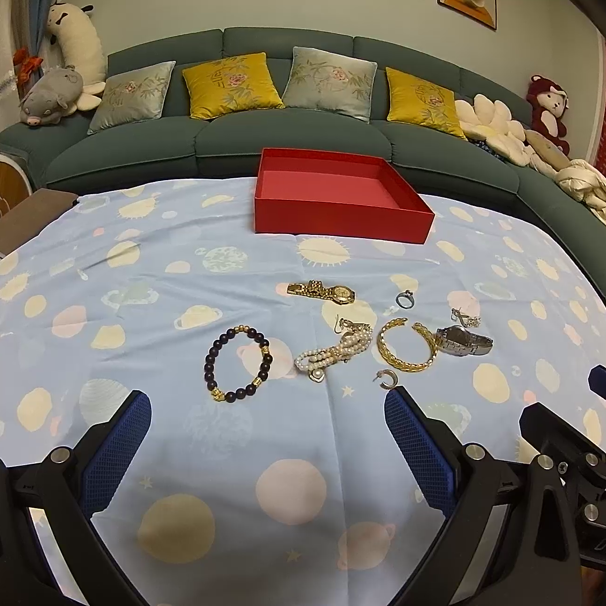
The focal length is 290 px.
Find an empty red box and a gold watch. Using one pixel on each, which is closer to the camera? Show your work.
Empty red box: pixel (341, 194), depth ≈ 45.2 cm
Gold watch: pixel (322, 291), depth ≈ 28.9 cm
Compare the depths: 28.9 < 45.2
Closer to the camera: gold watch
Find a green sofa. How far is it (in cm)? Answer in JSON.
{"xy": [292, 134], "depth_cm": 86.5}
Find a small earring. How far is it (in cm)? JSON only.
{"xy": [466, 318], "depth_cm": 26.7}
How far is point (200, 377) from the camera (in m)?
0.224
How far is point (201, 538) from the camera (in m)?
0.139
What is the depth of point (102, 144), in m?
0.875
